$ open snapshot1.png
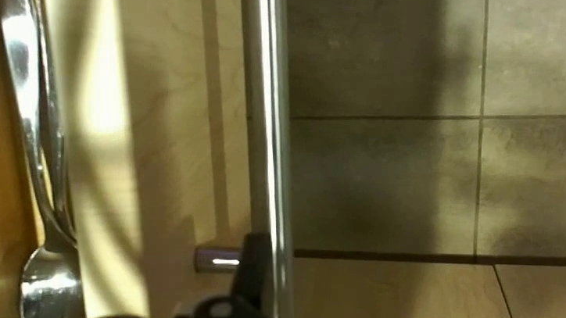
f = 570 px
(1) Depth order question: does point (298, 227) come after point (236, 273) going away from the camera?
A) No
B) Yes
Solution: B
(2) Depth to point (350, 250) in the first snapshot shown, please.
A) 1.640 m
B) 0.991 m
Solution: B
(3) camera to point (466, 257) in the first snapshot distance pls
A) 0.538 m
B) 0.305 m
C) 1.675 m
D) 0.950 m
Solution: D
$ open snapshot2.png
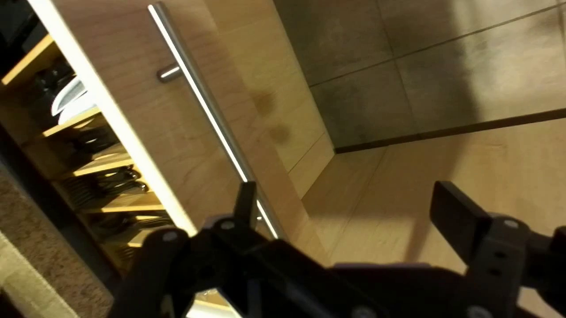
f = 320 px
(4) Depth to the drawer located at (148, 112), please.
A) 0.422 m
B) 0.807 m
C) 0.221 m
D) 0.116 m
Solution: C
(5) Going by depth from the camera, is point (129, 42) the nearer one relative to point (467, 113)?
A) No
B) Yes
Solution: B
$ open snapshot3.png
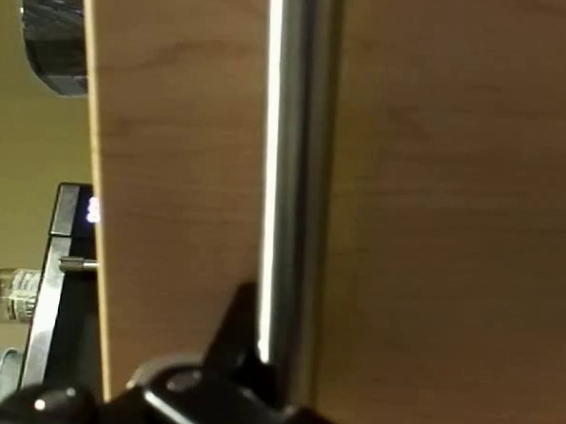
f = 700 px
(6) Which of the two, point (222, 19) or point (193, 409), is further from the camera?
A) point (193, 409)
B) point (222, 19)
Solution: B
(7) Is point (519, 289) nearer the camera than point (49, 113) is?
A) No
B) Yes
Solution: B
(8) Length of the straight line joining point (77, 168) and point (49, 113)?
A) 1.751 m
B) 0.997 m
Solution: B
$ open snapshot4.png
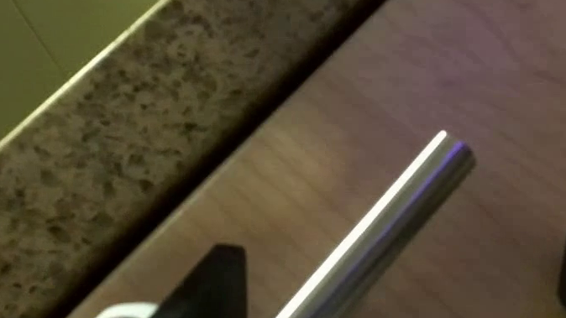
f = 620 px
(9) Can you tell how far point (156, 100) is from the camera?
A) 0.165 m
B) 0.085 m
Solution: A
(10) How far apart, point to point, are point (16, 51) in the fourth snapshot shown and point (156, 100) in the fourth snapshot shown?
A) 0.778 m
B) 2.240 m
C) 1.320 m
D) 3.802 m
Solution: D
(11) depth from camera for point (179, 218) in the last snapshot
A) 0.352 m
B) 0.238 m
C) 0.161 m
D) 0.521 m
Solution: C
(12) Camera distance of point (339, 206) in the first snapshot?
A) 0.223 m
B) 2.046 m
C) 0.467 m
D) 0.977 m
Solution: D
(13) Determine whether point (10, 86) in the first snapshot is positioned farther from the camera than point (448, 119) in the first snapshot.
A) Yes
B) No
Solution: B
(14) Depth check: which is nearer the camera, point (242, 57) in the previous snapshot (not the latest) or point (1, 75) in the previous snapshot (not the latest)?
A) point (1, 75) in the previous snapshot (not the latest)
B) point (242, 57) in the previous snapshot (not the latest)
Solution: B
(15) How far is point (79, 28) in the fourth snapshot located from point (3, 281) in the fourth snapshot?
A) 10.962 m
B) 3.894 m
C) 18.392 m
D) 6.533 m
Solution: B
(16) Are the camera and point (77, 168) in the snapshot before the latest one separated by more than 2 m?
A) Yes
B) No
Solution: A
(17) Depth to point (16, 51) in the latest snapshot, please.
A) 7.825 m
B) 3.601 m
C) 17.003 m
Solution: B
